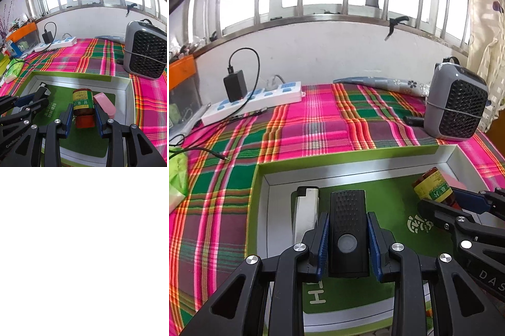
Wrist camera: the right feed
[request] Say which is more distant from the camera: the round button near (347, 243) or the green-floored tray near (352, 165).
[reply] green-floored tray
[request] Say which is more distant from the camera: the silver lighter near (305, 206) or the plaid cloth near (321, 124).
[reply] plaid cloth
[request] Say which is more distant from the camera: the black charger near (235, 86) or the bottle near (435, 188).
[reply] black charger
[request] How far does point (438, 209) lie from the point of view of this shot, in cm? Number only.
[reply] 10.5
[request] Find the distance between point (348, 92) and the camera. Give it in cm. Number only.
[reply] 34.0
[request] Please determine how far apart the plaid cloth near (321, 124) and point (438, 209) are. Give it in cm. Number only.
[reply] 19.6
